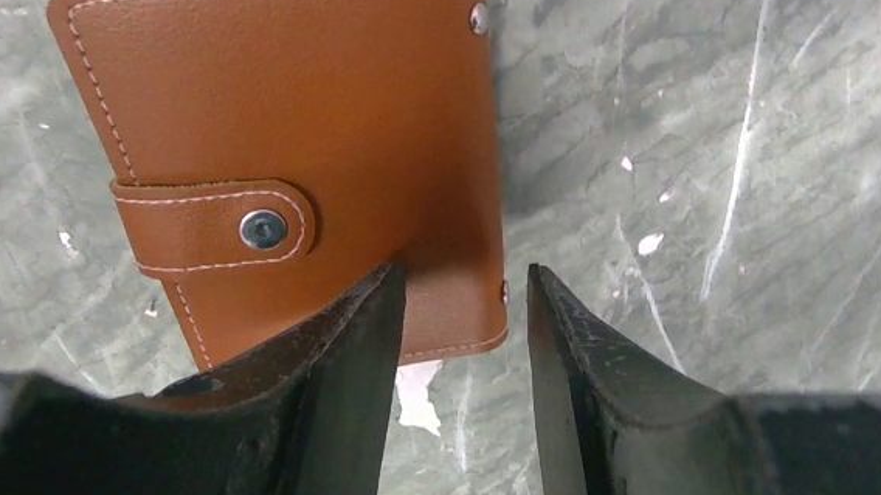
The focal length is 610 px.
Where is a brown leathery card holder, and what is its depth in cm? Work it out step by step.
Location: (289, 103)
Edges: (116, 172), (495, 144)
Size in the image = √((495 - 116)² + (172 - 144)²) = 380 px
Real size ≈ 8.0 cm
Depth = focal length · real size / size in the image = 610 · 8.0 / 380 = 12.8 cm
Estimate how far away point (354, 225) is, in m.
0.14
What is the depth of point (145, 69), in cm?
11.4
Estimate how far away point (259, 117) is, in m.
0.12
